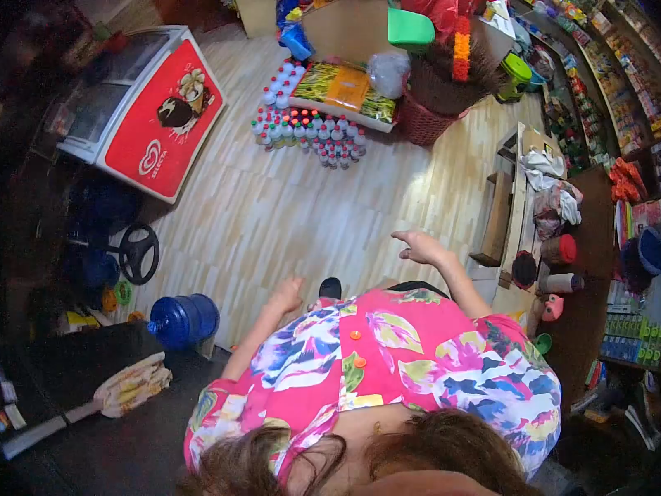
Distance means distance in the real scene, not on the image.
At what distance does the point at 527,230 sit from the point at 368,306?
1.197 metres

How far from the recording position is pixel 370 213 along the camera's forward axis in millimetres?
1356

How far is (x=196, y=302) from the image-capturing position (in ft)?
3.685

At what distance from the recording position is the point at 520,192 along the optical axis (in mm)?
1027

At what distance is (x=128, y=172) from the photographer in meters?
0.882

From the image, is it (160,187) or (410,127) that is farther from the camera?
(410,127)

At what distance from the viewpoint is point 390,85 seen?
1.105m

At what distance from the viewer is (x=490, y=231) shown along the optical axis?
121.2 cm

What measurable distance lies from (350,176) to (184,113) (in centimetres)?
100.6

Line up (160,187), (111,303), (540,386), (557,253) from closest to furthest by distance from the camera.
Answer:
1. (540,386)
2. (557,253)
3. (160,187)
4. (111,303)

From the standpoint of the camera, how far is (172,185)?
1.217 meters

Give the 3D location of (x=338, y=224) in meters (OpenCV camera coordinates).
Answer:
(0.042, -0.122, 1.343)

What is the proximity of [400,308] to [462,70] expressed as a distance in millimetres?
730

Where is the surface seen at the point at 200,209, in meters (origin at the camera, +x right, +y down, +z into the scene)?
(-0.768, -0.224, 1.347)

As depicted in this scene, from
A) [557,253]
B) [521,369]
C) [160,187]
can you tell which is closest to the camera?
[521,369]

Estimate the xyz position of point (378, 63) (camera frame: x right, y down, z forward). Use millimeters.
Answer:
(246, -973, 1057)

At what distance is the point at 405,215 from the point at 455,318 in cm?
112.3

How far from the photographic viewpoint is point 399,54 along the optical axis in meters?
0.996

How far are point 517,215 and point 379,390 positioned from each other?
48.22 inches

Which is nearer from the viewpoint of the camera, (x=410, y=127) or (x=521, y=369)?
(x=521, y=369)

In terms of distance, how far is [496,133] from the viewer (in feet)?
4.569

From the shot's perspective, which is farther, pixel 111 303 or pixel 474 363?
pixel 111 303

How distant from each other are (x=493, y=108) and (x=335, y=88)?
1.219 meters
